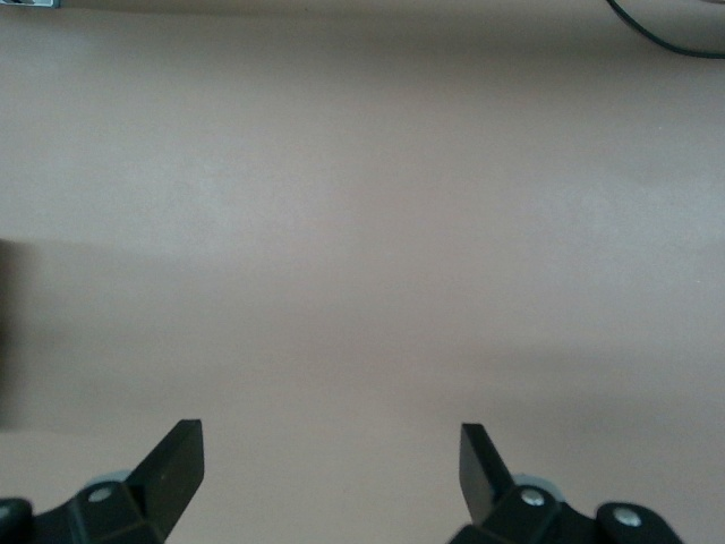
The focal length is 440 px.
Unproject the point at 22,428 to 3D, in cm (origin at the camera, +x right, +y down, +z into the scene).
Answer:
(-45.0, 20.3, 56.9)

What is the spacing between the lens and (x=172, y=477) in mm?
126

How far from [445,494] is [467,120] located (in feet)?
1.524

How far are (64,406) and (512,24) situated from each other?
745 millimetres

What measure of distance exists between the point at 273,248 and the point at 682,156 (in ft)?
1.671

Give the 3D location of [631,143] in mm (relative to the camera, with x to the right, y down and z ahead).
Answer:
(322, -158, 525)

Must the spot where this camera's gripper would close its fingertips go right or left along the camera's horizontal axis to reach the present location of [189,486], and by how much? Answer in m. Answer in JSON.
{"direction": "left", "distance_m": 0.045}

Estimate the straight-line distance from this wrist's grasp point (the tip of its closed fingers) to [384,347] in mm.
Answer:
384

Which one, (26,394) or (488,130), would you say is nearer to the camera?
(488,130)

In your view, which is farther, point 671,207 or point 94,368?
point 94,368

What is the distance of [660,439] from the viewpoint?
0.533 m

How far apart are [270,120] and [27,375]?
45.8 cm

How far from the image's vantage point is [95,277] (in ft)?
1.836

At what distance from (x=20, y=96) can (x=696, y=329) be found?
2.932 feet

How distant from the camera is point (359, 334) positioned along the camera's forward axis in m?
0.546

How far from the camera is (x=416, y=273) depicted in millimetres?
541

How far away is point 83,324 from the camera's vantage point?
56.2 centimetres

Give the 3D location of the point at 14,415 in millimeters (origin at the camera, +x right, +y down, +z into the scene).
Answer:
(-460, 186, 569)

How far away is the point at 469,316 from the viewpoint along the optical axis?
54.0cm

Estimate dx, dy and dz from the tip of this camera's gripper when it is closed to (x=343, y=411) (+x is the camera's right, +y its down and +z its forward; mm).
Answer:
(-16, 114, 386)

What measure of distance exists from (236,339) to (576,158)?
0.475m

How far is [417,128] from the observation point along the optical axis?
536 mm

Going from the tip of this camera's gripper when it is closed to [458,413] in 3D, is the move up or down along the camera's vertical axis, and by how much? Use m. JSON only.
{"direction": "down", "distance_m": 0.113}

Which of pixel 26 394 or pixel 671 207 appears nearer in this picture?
pixel 671 207

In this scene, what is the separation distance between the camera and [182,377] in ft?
1.832
